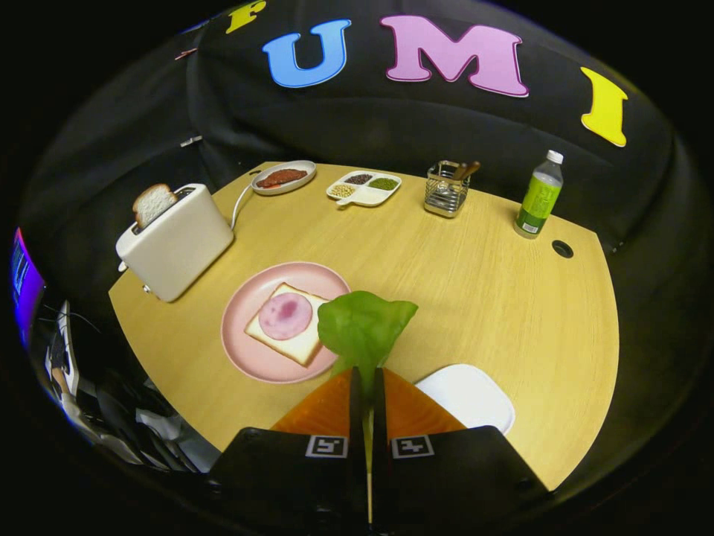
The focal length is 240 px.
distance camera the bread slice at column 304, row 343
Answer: 284 millimeters or so.
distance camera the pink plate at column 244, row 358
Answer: 286 millimeters or so.
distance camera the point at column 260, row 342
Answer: 303 millimeters or so.
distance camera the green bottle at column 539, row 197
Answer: 336 millimeters or so.
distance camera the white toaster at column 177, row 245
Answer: 358 millimeters or so.
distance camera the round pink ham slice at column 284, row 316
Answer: 308 millimeters or so.
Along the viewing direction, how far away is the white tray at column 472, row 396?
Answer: That's 225 millimeters.
